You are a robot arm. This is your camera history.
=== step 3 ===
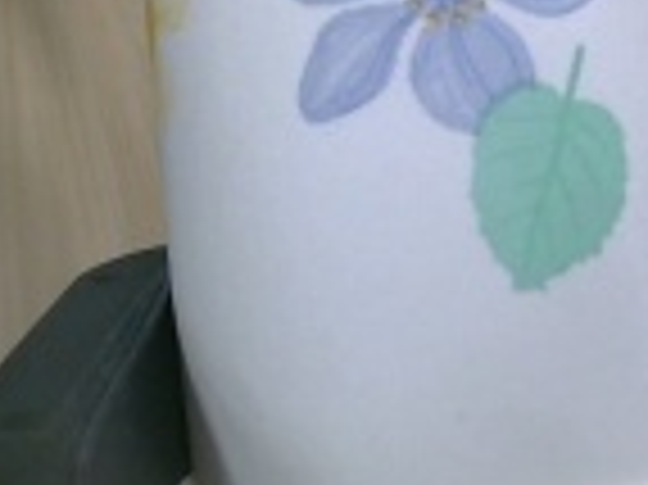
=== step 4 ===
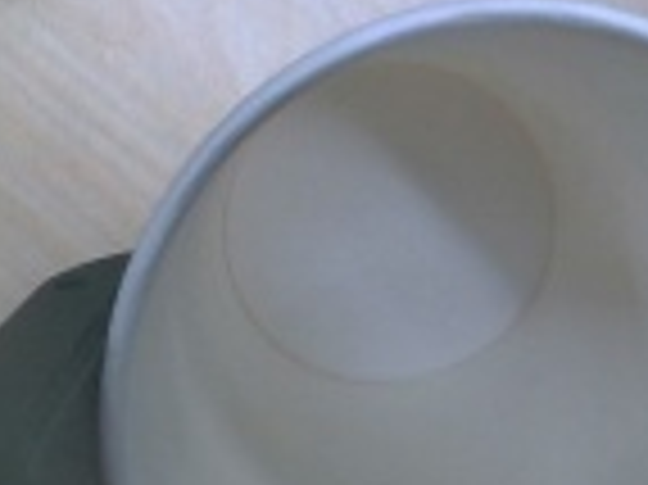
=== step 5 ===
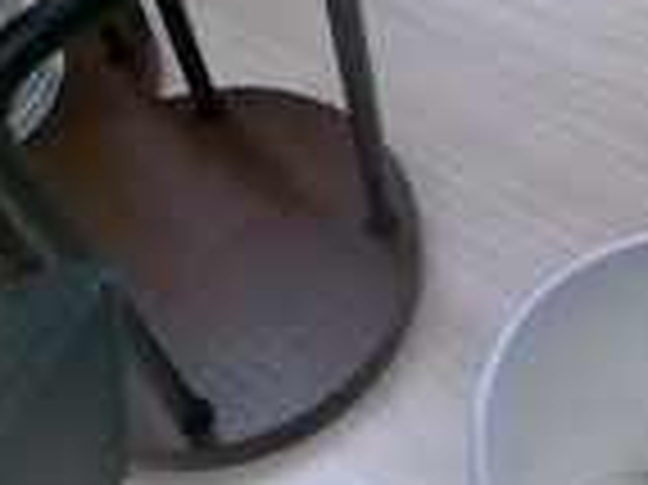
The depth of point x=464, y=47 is 28cm.
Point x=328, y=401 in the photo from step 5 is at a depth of 22cm.
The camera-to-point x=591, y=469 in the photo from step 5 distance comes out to 20cm.
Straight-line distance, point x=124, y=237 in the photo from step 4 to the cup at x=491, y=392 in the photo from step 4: 7cm.
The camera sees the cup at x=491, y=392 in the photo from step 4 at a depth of 14cm.
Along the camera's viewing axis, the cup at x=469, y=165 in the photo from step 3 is 6cm out.
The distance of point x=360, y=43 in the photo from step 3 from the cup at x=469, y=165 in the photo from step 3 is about 1cm.
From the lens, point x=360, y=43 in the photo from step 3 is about 6cm away.
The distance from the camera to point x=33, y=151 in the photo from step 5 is 27cm.
